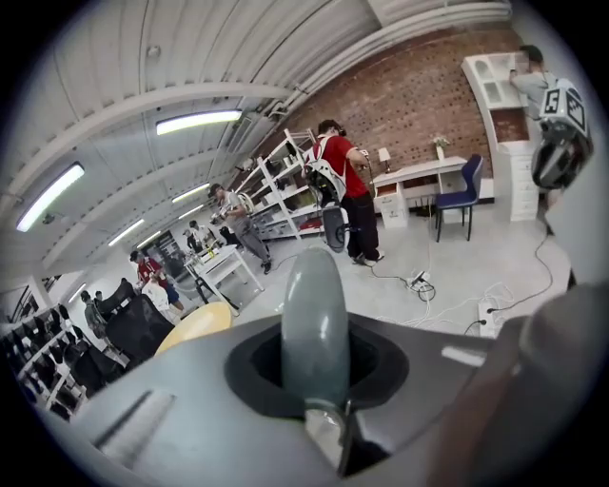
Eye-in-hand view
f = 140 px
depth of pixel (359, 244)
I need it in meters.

I'd say 1.38 m.

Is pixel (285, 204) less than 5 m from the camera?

yes

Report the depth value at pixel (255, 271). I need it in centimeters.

Approximately 267 cm.

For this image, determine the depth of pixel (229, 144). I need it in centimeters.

Maybe 262 cm.

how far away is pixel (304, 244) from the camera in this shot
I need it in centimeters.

Roughly 283 cm.

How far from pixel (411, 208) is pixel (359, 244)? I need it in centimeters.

roughly 141 cm

